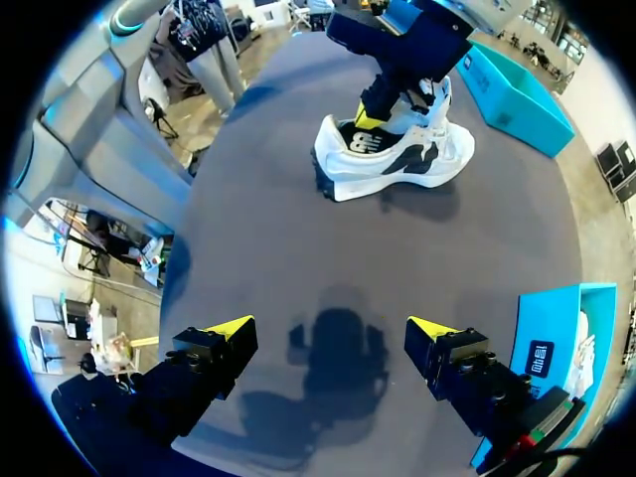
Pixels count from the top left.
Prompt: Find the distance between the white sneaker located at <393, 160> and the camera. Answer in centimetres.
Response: 24.6

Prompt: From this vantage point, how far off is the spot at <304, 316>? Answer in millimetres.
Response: 272

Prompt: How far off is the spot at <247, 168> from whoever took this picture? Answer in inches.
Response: 13.6

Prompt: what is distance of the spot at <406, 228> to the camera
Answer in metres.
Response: 0.296

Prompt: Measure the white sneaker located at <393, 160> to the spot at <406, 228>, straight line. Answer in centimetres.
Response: 10.3

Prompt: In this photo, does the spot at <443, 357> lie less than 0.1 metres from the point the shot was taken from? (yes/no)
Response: yes

